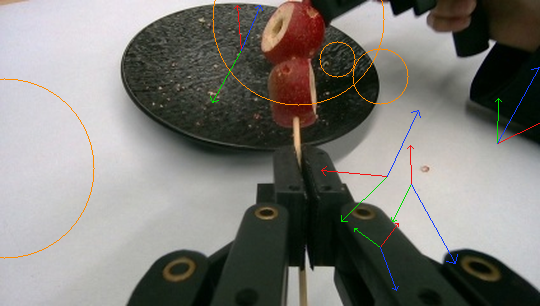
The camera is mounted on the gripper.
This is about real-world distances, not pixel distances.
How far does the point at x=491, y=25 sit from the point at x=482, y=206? Approx. 154 mm
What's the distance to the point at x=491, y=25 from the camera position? Approx. 229 mm
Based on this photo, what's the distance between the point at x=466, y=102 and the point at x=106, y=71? Approx. 331 mm
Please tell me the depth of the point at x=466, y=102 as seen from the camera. Approx. 262 mm
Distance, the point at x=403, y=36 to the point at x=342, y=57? Approx. 140 mm
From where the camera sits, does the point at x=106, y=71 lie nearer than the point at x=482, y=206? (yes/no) No
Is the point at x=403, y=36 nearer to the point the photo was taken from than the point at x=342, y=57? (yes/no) No
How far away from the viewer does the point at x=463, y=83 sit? Approx. 284 mm
